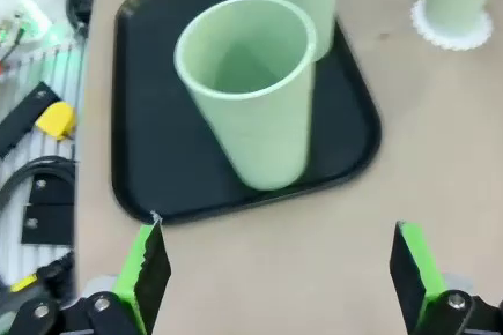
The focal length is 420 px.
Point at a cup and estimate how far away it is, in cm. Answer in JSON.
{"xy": [244, 52], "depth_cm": 31.1}
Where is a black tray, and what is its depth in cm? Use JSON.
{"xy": [172, 171], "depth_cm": 39.1}
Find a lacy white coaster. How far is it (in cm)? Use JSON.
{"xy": [460, 43], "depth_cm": 43.8}
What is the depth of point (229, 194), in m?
0.37
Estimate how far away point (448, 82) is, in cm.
41.3
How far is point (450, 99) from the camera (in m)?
0.40
